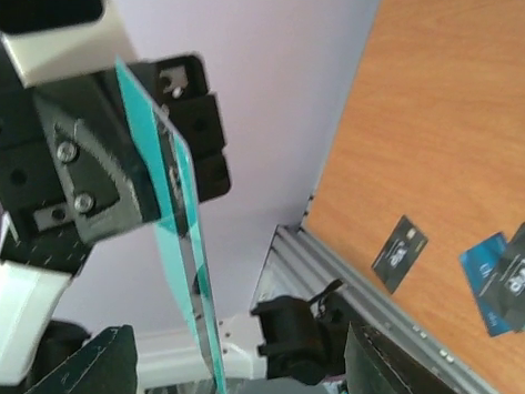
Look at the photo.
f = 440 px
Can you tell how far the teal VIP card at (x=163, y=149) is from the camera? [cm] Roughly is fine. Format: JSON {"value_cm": 10}
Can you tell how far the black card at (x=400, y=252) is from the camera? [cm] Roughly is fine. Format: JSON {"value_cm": 53}
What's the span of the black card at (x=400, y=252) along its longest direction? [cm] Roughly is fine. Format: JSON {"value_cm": 8}
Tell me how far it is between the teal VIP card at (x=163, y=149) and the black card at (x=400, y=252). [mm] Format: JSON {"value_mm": 484}
